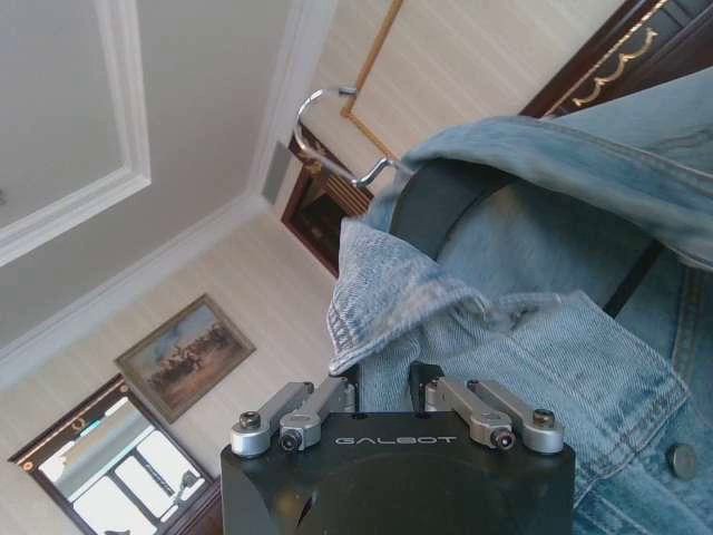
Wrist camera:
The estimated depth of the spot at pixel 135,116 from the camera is 2.24 metres.
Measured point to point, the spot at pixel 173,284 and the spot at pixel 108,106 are 1.60 metres apart.
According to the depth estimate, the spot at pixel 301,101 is 2.89 metres from the camera.
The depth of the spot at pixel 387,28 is 2.18 metres.
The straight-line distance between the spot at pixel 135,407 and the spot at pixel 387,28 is 2.85 metres.
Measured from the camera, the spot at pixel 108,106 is 2.16 metres away.
